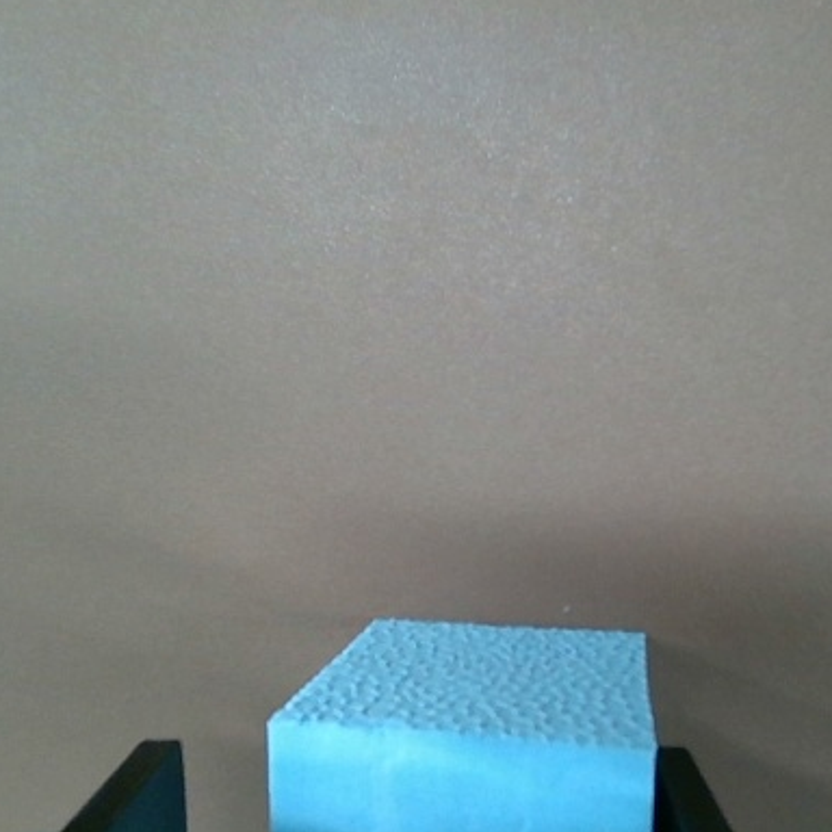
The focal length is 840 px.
How far must I translate sideways so my jaws align with the sky-blue block?
0.9 centimetres right
